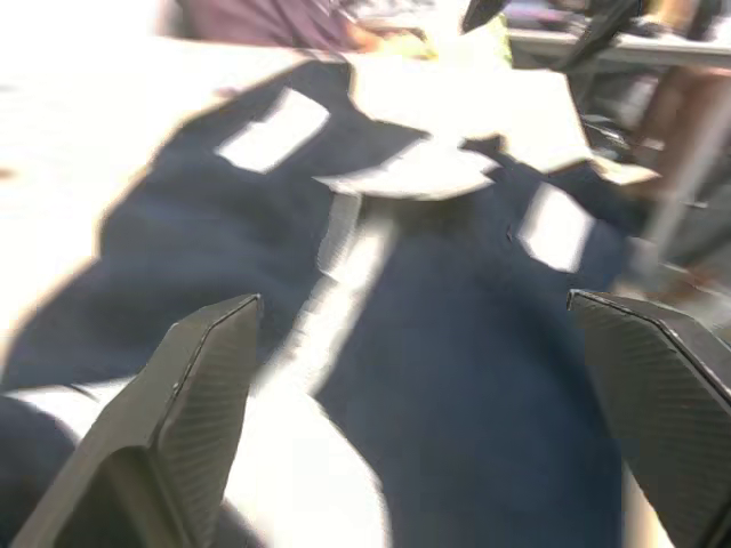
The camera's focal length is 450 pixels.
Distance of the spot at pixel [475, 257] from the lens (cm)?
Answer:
The camera is 25 centimetres from the spot at pixel [475, 257].
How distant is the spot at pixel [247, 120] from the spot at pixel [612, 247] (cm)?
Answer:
It comes to 29 centimetres.
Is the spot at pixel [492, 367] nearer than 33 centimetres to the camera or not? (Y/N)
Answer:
Y
